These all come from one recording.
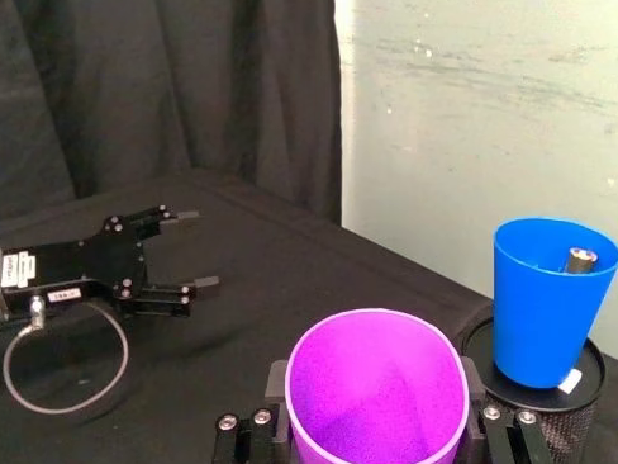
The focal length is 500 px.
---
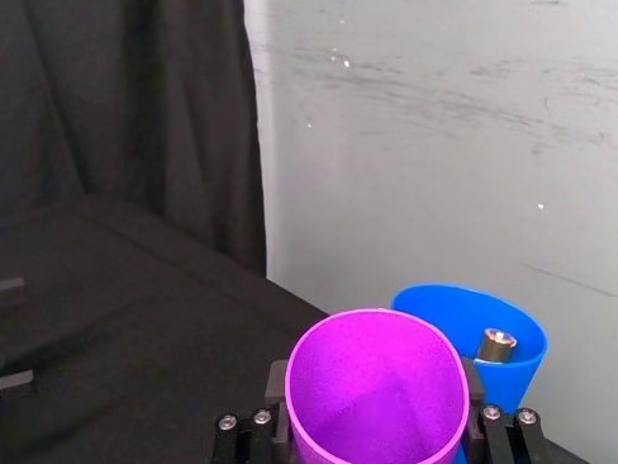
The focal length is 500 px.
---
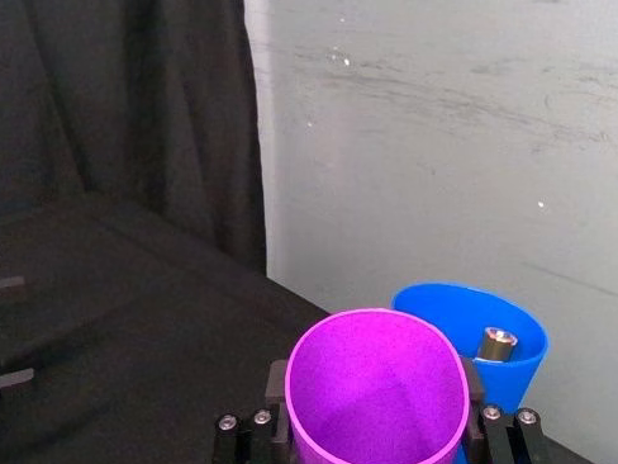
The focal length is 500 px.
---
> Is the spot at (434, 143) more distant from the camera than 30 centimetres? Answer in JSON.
{"value": true}
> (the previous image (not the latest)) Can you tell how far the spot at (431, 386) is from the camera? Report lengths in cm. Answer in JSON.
{"value_cm": 16.1}
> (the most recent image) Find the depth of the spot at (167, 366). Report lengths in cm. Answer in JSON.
{"value_cm": 45.4}
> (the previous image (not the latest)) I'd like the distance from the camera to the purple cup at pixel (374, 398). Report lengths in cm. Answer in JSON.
{"value_cm": 17.3}
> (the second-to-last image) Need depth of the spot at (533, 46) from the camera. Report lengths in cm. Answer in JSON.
{"value_cm": 54.7}
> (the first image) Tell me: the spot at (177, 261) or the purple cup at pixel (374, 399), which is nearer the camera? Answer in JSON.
{"value": "purple cup at pixel (374, 399)"}
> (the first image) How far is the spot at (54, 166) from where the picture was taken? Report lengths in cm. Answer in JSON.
{"value_cm": 77.0}
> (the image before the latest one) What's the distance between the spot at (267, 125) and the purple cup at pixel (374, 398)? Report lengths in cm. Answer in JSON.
{"value_cm": 80.7}
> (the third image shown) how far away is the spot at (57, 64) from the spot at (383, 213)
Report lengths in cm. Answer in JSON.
{"value_cm": 53.1}
